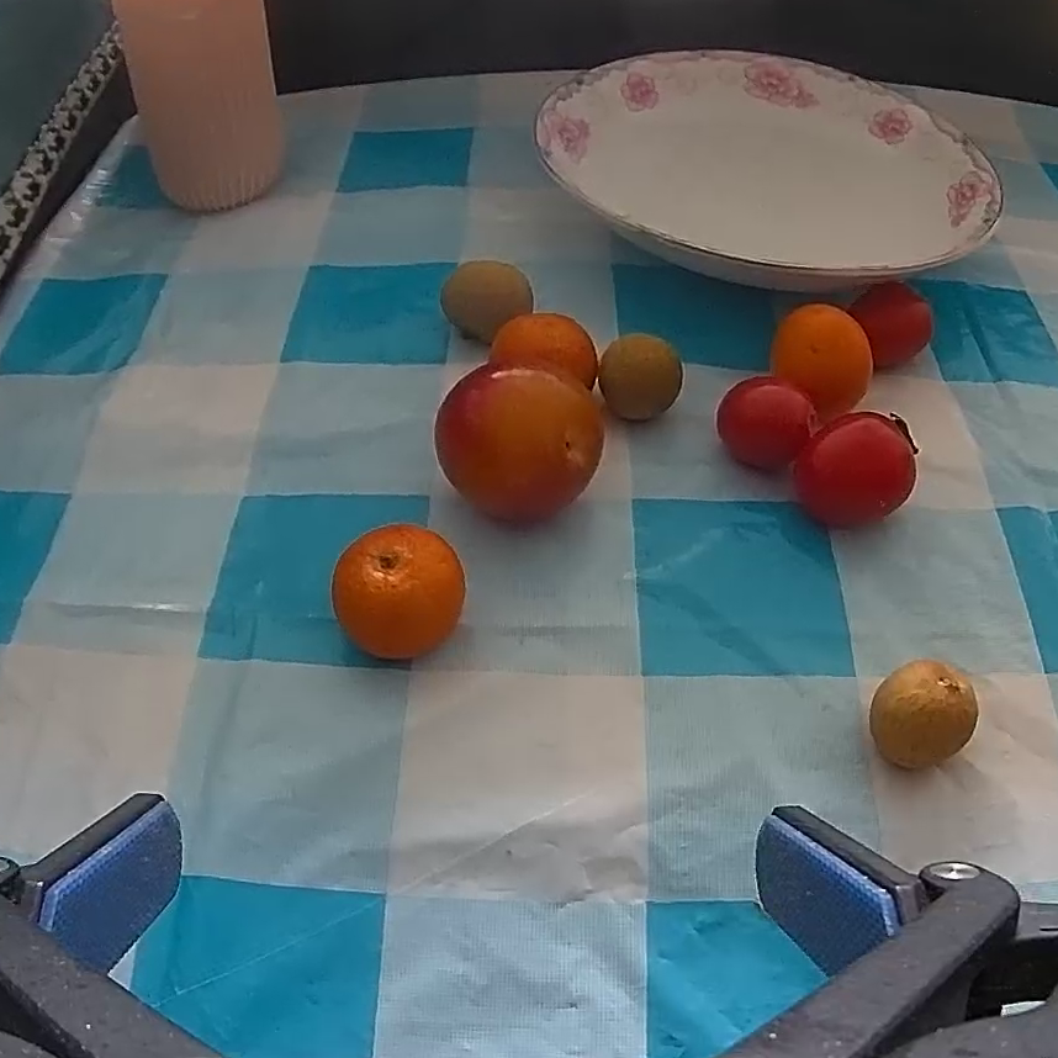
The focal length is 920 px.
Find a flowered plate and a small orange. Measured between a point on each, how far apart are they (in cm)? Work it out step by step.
Flowered plate: pixel (740, 167), depth ≈ 34.5 cm
Small orange: pixel (398, 578), depth ≈ 21.5 cm
Offset in the image plane ≈ 21.9 cm
Depth offset = 34.5 − 21.5 = 13.0 cm
Total distance = √(offset in the image plane² + depth offset²) = √(21.9² + 13.0²) = 25.5 cm
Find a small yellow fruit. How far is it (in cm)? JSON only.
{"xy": [925, 702], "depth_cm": 19.2}
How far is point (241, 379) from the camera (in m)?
0.292
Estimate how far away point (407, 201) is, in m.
0.351
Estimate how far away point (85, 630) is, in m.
0.237
